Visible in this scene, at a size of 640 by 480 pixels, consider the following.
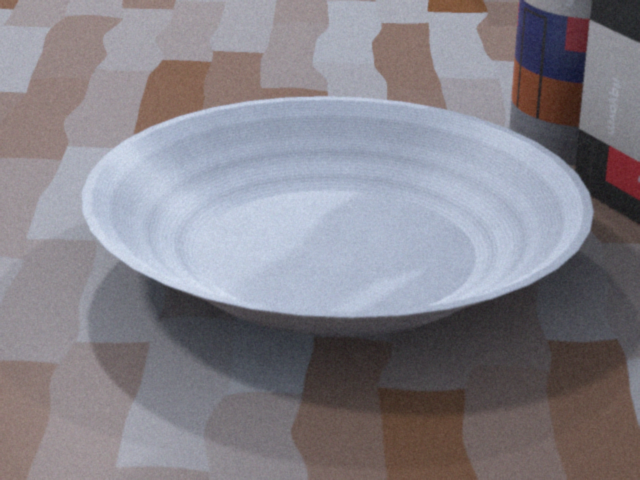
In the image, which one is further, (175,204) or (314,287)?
(175,204)

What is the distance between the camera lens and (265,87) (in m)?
0.671

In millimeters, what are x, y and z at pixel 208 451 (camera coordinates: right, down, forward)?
(-29, 55, 444)

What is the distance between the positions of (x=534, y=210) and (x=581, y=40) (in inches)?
3.14

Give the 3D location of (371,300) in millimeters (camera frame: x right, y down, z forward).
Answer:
(15, 18, 510)

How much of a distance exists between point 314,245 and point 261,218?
0.084ft

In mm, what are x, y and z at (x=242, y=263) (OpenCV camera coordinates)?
(-24, 7, 529)

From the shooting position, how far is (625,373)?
1.585ft

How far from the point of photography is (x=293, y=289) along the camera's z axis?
515mm

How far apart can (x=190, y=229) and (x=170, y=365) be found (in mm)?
75

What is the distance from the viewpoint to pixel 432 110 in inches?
23.24

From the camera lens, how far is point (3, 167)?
599mm

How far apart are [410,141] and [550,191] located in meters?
0.062

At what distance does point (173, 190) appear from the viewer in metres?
0.557

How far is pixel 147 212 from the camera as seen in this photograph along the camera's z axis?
53.9cm

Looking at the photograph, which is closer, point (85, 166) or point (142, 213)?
point (142, 213)

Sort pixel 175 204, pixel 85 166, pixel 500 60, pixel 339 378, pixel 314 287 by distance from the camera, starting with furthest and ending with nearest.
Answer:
1. pixel 500 60
2. pixel 85 166
3. pixel 175 204
4. pixel 314 287
5. pixel 339 378

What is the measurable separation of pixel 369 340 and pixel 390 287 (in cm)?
2.6

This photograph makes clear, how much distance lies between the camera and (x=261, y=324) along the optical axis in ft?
1.641

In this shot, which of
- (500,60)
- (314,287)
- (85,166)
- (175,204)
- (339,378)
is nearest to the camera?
(339,378)

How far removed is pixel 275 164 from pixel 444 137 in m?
0.058

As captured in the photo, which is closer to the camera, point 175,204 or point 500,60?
point 175,204

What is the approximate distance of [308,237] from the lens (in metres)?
0.546
